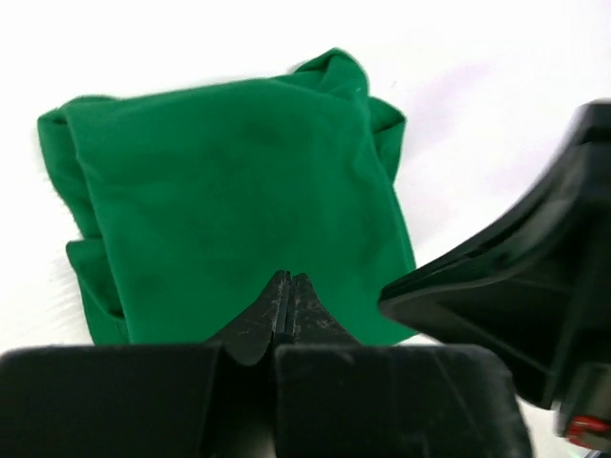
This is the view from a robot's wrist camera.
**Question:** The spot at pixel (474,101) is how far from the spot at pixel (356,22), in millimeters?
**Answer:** roughly 126 millimeters

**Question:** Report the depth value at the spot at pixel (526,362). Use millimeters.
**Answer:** roughly 135 millimeters

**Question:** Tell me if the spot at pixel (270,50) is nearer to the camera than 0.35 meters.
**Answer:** yes

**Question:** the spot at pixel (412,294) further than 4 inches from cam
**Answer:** yes

